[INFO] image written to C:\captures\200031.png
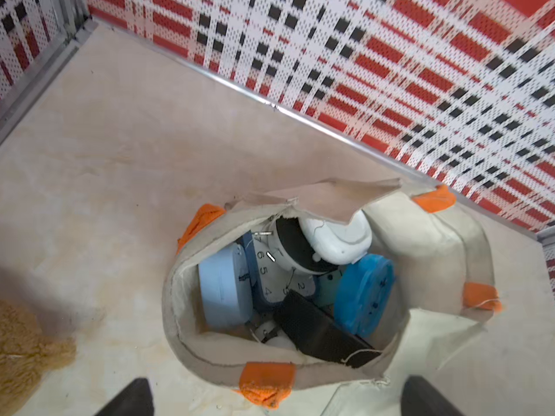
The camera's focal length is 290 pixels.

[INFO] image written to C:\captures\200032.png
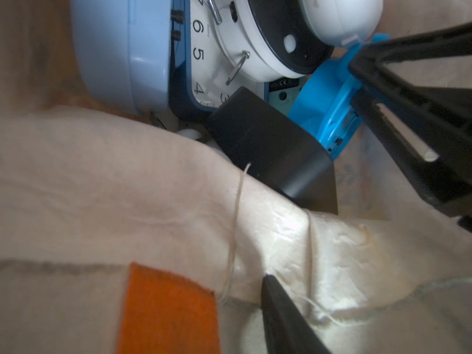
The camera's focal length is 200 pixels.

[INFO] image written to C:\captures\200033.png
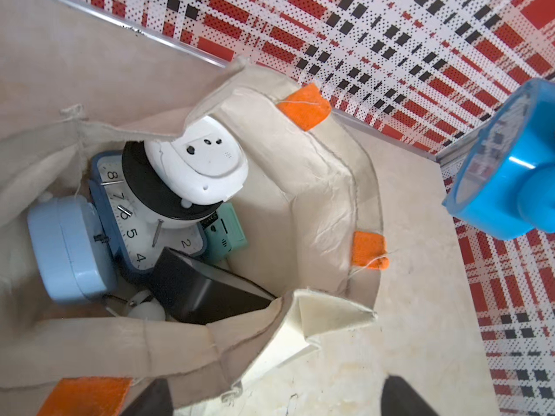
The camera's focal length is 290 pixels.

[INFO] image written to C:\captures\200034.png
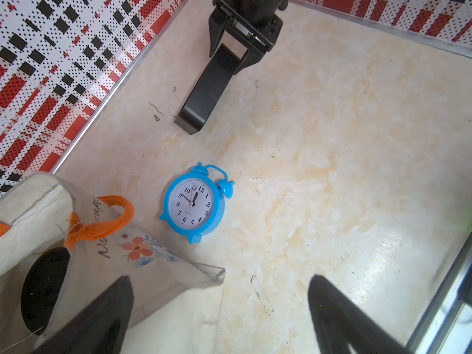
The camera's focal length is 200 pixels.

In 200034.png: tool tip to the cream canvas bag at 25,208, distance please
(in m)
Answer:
Approximately 0.25 metres.
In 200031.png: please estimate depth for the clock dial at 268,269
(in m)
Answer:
The depth is 0.43 metres.
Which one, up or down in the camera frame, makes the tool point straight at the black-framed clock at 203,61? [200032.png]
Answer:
Up, as the camera sees it.
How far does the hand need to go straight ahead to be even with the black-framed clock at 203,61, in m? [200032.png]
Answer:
0.14 metres.
